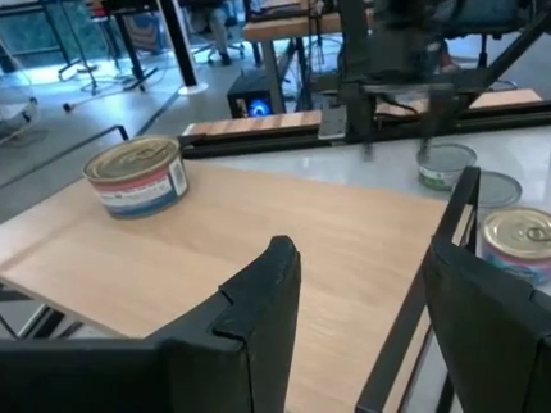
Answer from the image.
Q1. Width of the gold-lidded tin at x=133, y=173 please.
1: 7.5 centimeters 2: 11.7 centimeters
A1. 1

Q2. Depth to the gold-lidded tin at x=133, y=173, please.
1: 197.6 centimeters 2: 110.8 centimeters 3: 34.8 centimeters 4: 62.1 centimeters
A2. 3

